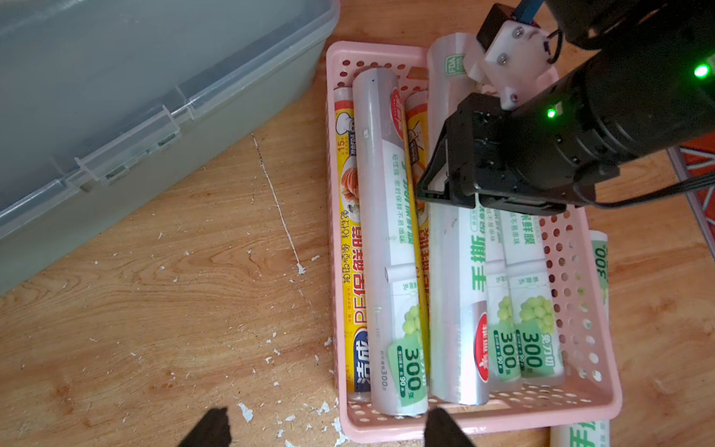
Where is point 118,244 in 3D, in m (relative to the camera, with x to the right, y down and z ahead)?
(-0.245, 0.020, 0.305)

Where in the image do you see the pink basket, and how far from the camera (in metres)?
(480, 422), 0.267 metres

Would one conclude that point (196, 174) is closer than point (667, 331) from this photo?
Yes

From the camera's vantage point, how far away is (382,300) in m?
0.279

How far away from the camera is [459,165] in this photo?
0.776 feet

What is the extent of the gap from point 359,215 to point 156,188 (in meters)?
0.205

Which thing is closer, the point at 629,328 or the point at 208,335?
the point at 208,335

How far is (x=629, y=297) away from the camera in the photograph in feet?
1.443

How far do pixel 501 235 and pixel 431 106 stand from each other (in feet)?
0.483

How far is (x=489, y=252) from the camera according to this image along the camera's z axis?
0.346 metres

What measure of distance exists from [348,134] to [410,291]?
0.166 meters

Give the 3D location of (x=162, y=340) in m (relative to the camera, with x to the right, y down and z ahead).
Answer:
(-0.193, 0.108, 0.294)

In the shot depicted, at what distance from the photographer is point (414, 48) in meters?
0.346

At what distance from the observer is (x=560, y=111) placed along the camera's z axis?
200mm

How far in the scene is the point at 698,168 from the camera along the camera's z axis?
1.817 ft

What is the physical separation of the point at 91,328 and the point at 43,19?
25.5 cm

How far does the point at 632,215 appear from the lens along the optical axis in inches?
18.63

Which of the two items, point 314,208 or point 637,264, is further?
point 637,264
